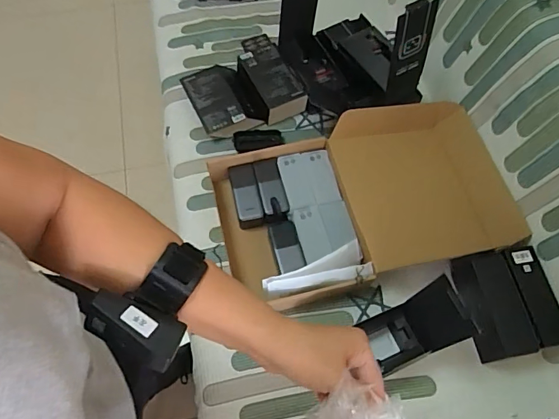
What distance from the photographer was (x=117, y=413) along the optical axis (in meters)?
0.371

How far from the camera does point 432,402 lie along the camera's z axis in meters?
0.805

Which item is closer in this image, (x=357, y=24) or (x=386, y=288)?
(x=386, y=288)

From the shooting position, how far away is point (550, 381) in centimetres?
81.5

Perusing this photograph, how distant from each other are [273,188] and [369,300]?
0.305 metres

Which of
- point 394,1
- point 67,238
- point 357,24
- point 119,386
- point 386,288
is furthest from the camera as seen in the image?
point 394,1

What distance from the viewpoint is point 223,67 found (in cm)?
113.0

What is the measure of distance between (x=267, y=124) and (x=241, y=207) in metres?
0.245

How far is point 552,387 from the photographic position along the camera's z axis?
2.659 ft

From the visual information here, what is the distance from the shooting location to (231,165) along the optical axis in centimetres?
95.4

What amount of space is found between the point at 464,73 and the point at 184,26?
0.729 meters

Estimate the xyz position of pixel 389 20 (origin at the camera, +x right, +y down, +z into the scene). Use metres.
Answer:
(0.317, -0.546, 1.275)

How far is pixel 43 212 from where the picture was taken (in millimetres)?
308

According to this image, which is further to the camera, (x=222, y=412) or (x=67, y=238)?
(x=222, y=412)

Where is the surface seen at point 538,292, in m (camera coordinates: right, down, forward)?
(0.472, 0.152, 0.803)

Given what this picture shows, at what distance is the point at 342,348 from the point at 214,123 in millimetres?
769

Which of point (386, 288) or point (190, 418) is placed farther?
point (190, 418)

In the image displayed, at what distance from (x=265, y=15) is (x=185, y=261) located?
1.074 metres

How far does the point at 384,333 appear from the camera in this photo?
85.8 centimetres

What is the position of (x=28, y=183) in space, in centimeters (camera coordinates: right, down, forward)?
(-16.7, -1.7, 29.3)

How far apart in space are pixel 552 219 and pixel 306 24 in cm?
66.7

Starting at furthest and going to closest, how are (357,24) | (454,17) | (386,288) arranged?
(357,24)
(454,17)
(386,288)

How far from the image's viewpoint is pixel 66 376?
0.253m
